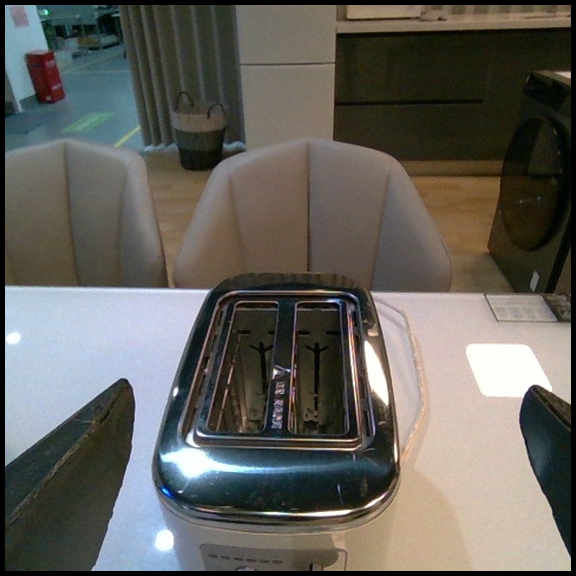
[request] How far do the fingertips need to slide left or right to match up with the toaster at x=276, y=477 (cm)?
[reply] left 1.5cm
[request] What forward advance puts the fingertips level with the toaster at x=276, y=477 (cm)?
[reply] approx. 10.1cm
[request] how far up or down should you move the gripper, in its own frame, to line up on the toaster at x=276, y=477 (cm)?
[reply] down 15.3cm
